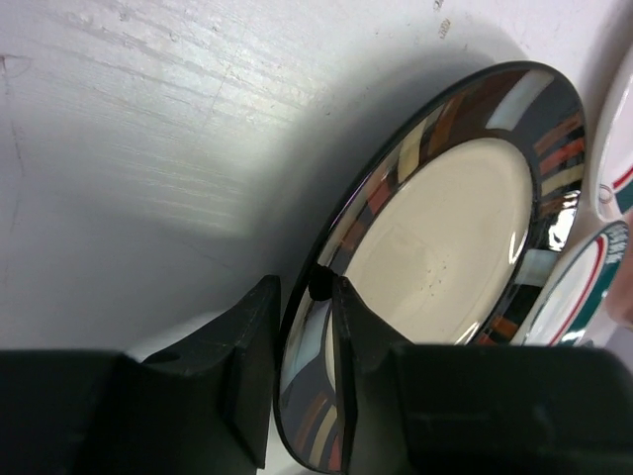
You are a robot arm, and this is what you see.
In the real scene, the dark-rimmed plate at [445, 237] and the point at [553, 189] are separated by 8.1 centimeters, point to point.
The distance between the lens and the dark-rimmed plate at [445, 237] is 19.0 centimeters.
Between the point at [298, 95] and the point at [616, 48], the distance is 21.4 centimeters.
